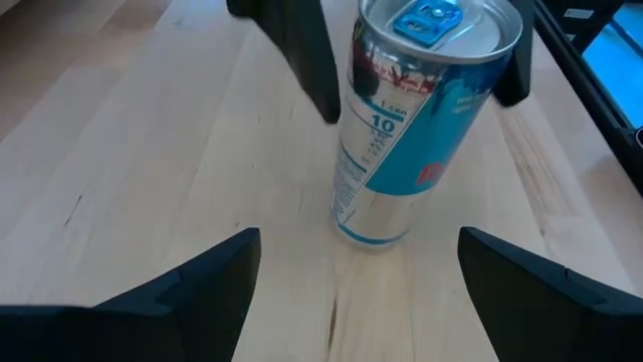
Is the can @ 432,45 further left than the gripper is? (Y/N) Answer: N
